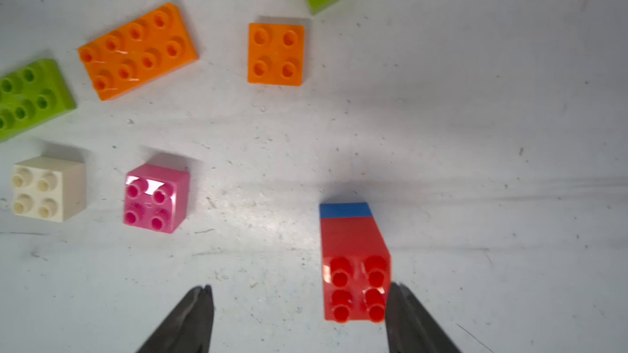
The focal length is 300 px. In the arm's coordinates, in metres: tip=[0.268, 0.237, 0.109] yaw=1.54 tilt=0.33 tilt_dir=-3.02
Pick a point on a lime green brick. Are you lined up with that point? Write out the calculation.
Lime green brick: at (27, 97)
Where the gripper would land: (310, 197)
Error right in the image: about -0.173 m
Error up in the image: about 0.058 m
Image right, in the arm's axes = (cos(yaw), sin(yaw)) = (cos(1.54), sin(1.54)) = (0.031, 1.000)
Image up, in the arm's axes = (-sin(yaw), cos(yaw)) = (-1.000, 0.031)
Move = error right * image right + error up * image up = -0.173 * (0.031, 1.000) + 0.058 * (-1.000, 0.031) = (-0.063, -0.171) m
New position = tip + move = (0.268, 0.237) + (-0.063, -0.171) = (0.205, 0.066) m
Distance to move = sqrt((-0.063)^2 + (-0.171)^2) = 0.182 m
Lined up (within 0.02 m)? 0.182 >= 0.02, so no
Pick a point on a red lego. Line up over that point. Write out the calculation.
Red lego: at (355, 254)
Where the gripper would land: (310, 197)
Error right in the image: about 0.022 m
Error up in the image: about -0.005 m
Image right, in the arm's axes = (cos(yaw), sin(yaw)) = (cos(1.54), sin(1.54)) = (0.031, 1.000)
Image up, in the arm's axes = (-sin(yaw), cos(yaw)) = (-1.000, 0.031)
Move = error right * image right + error up * image up = 0.022 * (0.031, 1.000) + (-0.005) * (-1.000, 0.031) = (0.006, 0.022) m
New position = tip + move = (0.268, 0.237) + (0.006, 0.022) = (0.274, 0.259) m
Distance to move = sqrt(0.006^2 + 0.022^2) = 0.023 m
Lined up already (within 0.02 m)? 0.023 >= 0.02, so no
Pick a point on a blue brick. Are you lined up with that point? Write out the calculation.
Blue brick: at (355, 208)
Where the gripper would land: (310, 197)
Error right in the image: about 0.028 m
Error up in the image: about -0.003 m
Image right, in the arm's axes = (cos(yaw), sin(yaw)) = (cos(1.54), sin(1.54)) = (0.031, 1.000)
Image up, in the arm's axes = (-sin(yaw), cos(yaw)) = (-1.000, 0.031)
Move = error right * image right + error up * image up = 0.028 * (0.031, 1.000) + (-0.003) * (-1.000, 0.031) = (0.004, 0.028) m
New position = tip + move = (0.268, 0.237) + (0.004, 0.028) = (0.272, 0.265) m
Distance to move = sqrt(0.004^2 + 0.028^2) = 0.028 m
Lined up (within 0.02 m)? 0.028 >= 0.02, so no
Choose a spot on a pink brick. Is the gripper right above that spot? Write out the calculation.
Pink brick: at (157, 186)
Where the gripper would land: (310, 197)
Error right in the image: about -0.089 m
Error up in the image: about 0.010 m
Image right, in the arm's axes = (cos(yaw), sin(yaw)) = (cos(1.54), sin(1.54)) = (0.031, 1.000)
Image up, in the arm's axes = (-sin(yaw), cos(yaw)) = (-1.000, 0.031)
Move = error right * image right + error up * image up = -0.089 * (0.031, 1.000) + 0.010 * (-1.000, 0.031) = (-0.013, -0.089) m
New position = tip + move = (0.268, 0.237) + (-0.013, -0.089) = (0.255, 0.148) m
Distance to move = sqrt((-0.013)^2 + (-0.089)^2) = 0.090 m
Lined up (within 0.02 m)? 0.090 >= 0.02, so no
